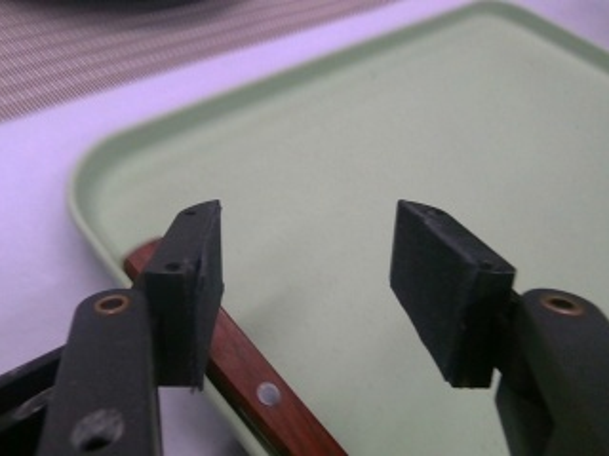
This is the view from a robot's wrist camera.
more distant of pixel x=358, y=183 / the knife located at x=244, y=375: pixel x=358, y=183
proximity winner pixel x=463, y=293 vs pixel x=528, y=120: pixel x=463, y=293
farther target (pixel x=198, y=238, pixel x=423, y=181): pixel x=423, y=181
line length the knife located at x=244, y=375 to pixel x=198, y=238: 5 centimeters
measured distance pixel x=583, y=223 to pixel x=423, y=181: 8 centimeters
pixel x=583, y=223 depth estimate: 22 centimeters
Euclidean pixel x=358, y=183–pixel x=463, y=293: 12 centimeters
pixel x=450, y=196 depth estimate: 20 centimeters
